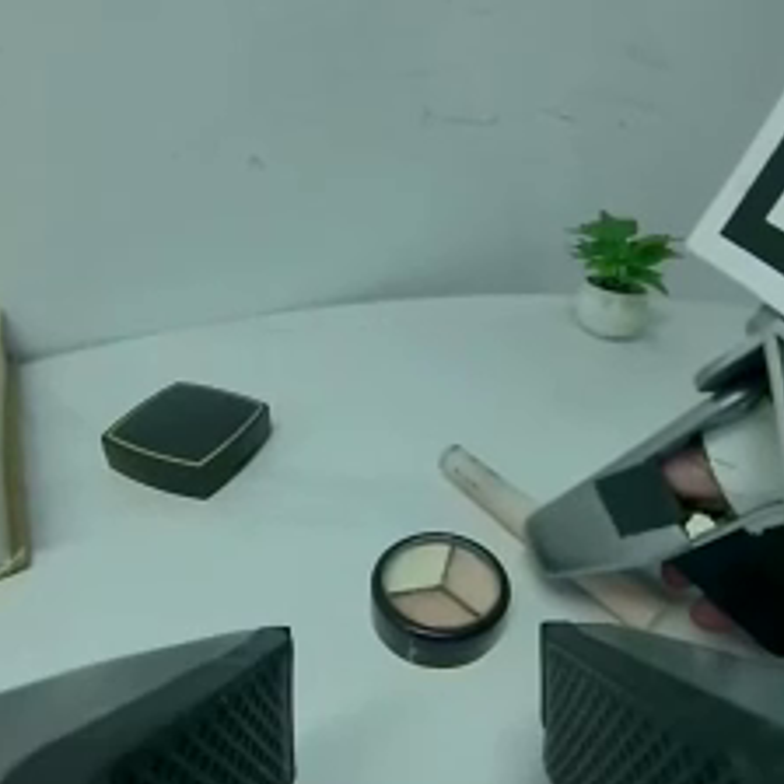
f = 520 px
### I need the width of the round eyeshadow compact.
Around 4.7 centimeters.

### Say which is more distant from the camera: the round eyeshadow compact or the small round pot.
The small round pot.

### What distance separates the round eyeshadow compact at (442, 589) from the small round pot at (614, 316)?
Around 30.8 centimeters.

